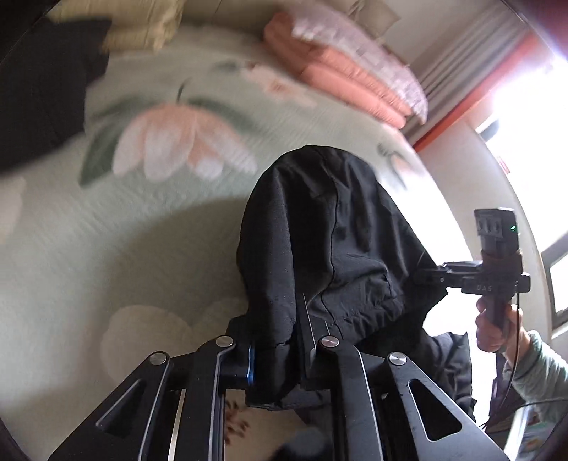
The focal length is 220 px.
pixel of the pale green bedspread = (107, 248)
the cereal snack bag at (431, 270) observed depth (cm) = Not in the image
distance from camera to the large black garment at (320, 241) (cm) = 16
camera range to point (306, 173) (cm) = 18
